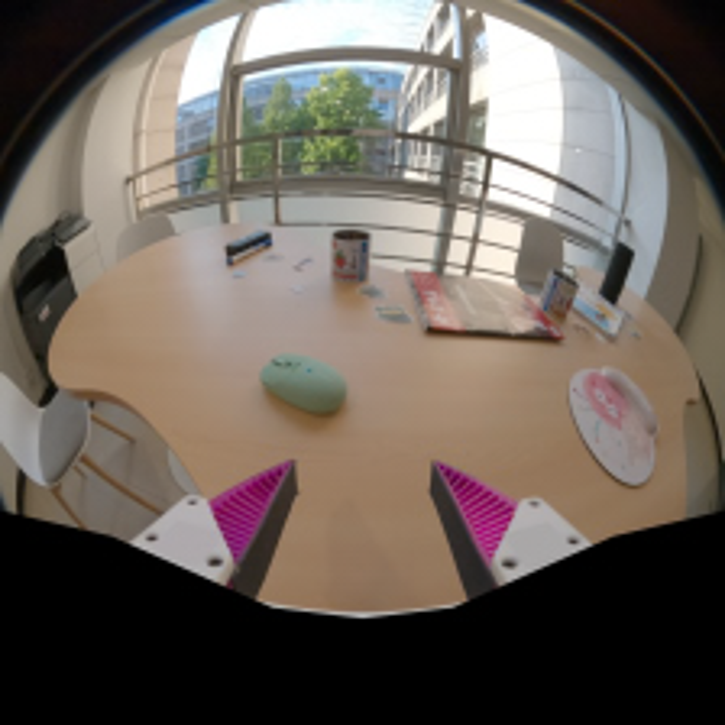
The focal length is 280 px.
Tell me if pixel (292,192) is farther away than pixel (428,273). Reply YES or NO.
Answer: YES
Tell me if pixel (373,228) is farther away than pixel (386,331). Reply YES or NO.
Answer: YES
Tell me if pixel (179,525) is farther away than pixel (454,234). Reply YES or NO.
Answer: NO
